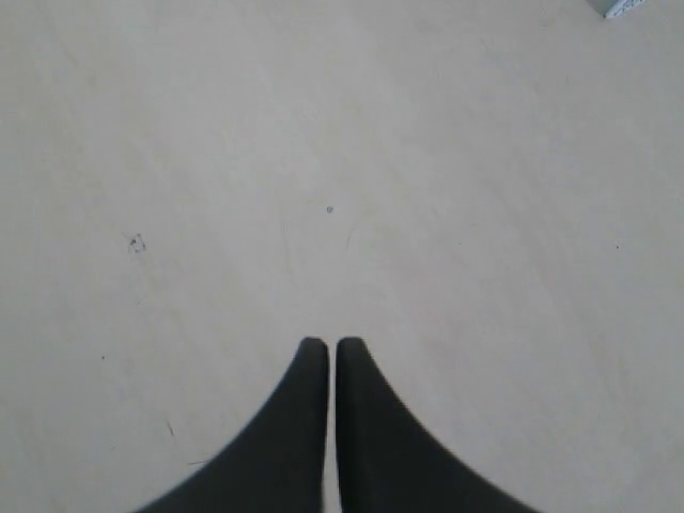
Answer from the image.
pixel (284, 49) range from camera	378mm
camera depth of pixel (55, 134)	346mm
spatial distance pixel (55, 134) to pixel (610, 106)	392mm
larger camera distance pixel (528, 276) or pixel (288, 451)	pixel (528, 276)
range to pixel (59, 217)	335mm
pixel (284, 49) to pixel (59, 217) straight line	188mm
